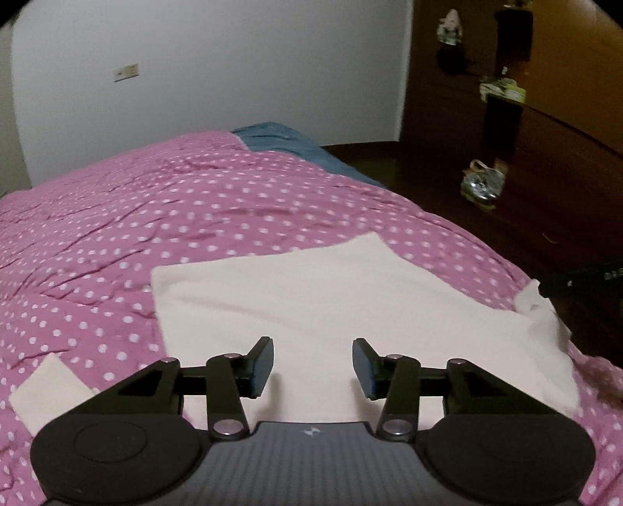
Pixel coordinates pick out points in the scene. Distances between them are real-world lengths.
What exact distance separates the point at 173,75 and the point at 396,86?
2.017 metres

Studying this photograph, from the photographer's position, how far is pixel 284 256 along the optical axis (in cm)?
32.3

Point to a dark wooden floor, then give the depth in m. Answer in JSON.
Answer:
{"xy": [506, 218], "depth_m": 1.406}

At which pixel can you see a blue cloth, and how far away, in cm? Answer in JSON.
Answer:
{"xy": [280, 142], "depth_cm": 91.7}

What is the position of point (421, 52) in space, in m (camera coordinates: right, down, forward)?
(0.987, -2.013, 1.937)

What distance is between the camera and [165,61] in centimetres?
132.9

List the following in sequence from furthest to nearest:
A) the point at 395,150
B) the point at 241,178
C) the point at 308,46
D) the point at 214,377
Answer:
1. the point at 395,150
2. the point at 308,46
3. the point at 241,178
4. the point at 214,377

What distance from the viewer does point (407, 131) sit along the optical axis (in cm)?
251.9

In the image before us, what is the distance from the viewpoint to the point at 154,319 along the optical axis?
0.847 feet

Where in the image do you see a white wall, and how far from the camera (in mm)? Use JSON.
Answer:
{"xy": [234, 58], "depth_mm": 1559}

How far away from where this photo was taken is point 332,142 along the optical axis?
2.394 meters

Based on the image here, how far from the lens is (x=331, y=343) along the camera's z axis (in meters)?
0.223

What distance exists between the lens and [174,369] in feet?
0.281

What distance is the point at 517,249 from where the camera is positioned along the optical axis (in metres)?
1.351

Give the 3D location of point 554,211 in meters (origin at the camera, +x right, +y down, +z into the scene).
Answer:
(1.256, -0.315, 1.089)

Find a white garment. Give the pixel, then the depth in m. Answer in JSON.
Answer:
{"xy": [312, 296], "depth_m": 0.272}

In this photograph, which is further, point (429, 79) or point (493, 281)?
point (429, 79)

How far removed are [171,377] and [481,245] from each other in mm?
434

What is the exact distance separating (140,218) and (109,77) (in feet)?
5.995

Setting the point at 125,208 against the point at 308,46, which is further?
the point at 308,46

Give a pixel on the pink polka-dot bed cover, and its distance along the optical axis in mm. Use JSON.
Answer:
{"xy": [156, 210], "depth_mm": 336}

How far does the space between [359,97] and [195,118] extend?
1434 mm
